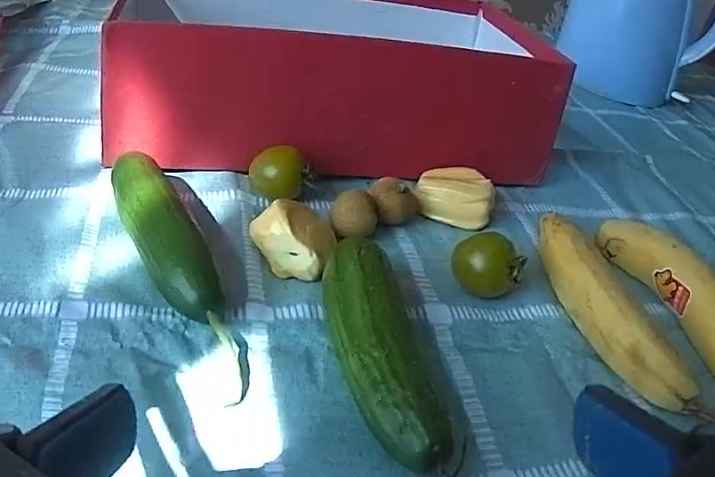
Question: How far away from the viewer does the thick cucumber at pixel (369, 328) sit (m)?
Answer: 0.274 m

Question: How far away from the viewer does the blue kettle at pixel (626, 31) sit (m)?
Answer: 0.677 m

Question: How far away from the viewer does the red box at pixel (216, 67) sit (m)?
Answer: 0.376 m

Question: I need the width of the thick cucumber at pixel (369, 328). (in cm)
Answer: 3.3 cm

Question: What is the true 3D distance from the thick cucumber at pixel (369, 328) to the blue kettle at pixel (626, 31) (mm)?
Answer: 565 mm

